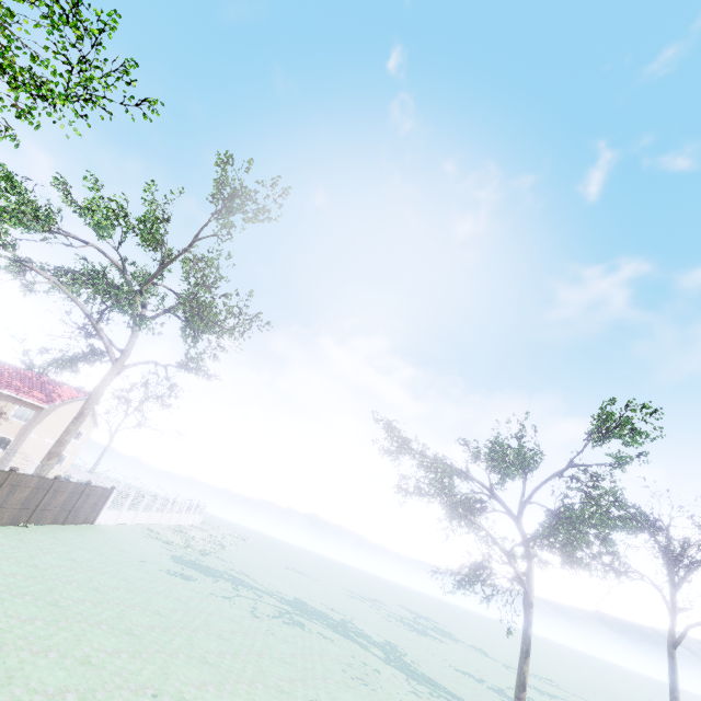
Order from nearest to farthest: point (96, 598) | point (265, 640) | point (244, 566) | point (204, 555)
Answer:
point (96, 598) → point (265, 640) → point (204, 555) → point (244, 566)

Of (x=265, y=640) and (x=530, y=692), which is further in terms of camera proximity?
(x=530, y=692)

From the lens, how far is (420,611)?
145 feet

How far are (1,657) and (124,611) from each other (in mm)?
5191

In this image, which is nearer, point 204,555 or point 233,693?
point 233,693

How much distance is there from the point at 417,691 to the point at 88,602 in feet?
46.1

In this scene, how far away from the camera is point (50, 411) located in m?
37.3

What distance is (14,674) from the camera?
7.42 metres

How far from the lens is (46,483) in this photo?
61.1 ft

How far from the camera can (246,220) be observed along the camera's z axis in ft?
104

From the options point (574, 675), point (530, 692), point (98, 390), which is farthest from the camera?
point (574, 675)

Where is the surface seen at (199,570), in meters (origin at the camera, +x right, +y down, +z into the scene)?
(-9.71, 14.17, 22.61)

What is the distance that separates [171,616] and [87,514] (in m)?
14.2

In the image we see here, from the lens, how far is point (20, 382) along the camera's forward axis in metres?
38.6

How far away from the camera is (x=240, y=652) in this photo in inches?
493

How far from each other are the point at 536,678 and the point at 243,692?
31526 millimetres

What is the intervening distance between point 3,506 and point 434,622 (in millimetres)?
41507

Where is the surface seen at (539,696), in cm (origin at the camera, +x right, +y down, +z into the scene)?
(1258, 2302, 2334)

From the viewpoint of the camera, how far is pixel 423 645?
25766 mm

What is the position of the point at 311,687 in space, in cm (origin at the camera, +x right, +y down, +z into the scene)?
(-131, 1139, 1185)

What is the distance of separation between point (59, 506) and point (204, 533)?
23456 millimetres

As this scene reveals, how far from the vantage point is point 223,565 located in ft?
88.7

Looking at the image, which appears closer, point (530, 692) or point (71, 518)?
point (71, 518)
